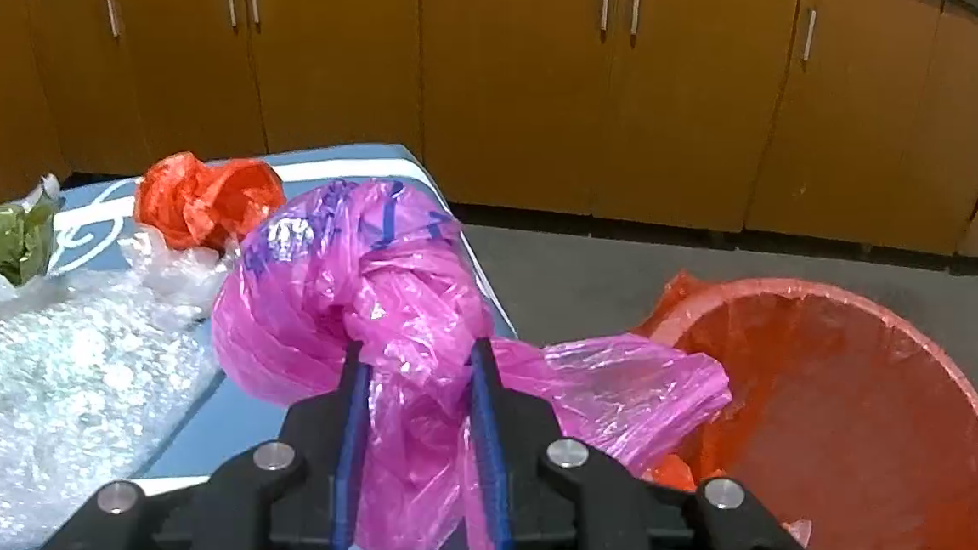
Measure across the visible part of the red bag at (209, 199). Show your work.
Physical size ≈ 4.4 cm
Edges: (204, 246), (214, 166)
Apparent size = √((214 − 204)² + (246 − 166)²) = 81 px
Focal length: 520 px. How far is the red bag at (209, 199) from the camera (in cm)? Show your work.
Distance from the camera = focal length × physical size ÷ apparent size = 520 × 4.4 ÷ 81 = 28.2 cm
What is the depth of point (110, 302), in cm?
22.9
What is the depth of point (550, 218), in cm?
123.2
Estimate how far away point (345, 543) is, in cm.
6.4
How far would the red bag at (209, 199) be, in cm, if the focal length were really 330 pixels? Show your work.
Distance from the camera = focal length × physical size ÷ apparent size = 330 × 4.4 ÷ 81 = 17.9 cm
